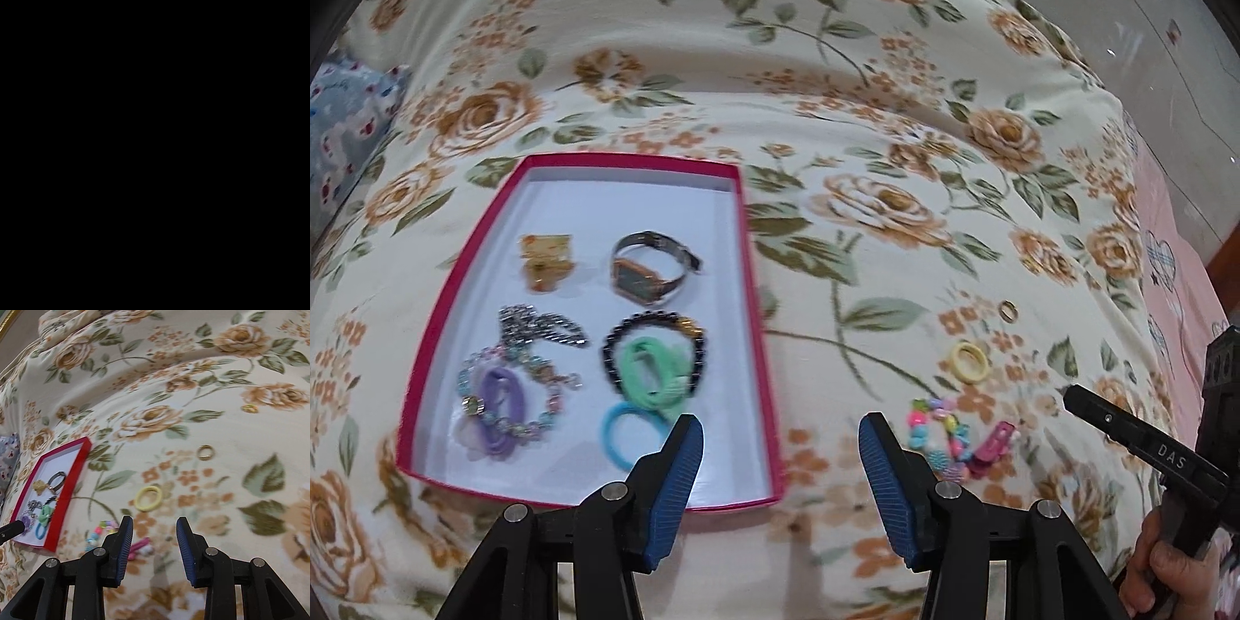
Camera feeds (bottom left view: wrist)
The camera is separated from the tray at column 61, row 506 by 26.3 cm.
The vector from the pink clip at column 139, row 546 to pixel column 169, row 356 has a length of 51.2 cm.
The distance from the tray at column 61, row 506 to pixel column 63, row 513 is 1.4 cm.
The estimated depth of the pink clip at column 139, row 546 from the camera is 16.2 cm.
The picture puts pixel column 63, row 513 at a depth of 26.0 cm.
The camera is separated from pixel column 236, row 454 by 19.6 cm.
Seen from the camera, pixel column 169, row 356 lies at a depth of 43.0 cm.
Along the camera's viewing axis, pixel column 178, row 437 is 26.5 cm out.
